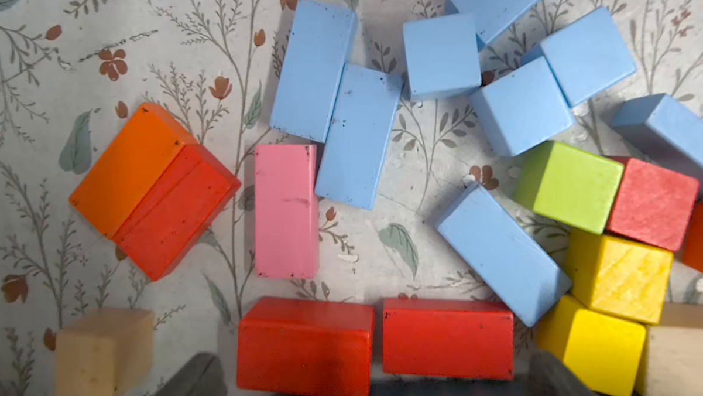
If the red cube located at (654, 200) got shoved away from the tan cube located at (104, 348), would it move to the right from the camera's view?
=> yes
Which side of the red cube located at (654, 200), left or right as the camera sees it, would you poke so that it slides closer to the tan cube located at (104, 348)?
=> right
